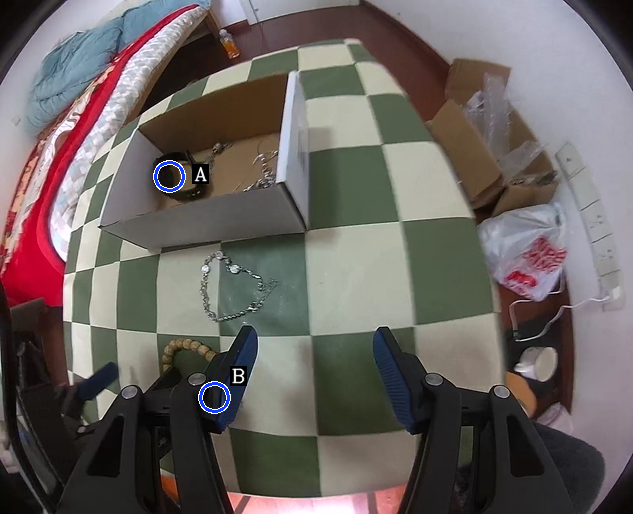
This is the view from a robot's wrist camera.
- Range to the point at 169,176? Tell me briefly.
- From where the picture was taken, the point at 169,176 is about 0.23 meters away.
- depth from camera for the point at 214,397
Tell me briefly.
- The point at 214,397 is at a depth of 0.07 meters.
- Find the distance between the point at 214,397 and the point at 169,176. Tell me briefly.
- The point at 214,397 and the point at 169,176 are 0.25 meters apart.
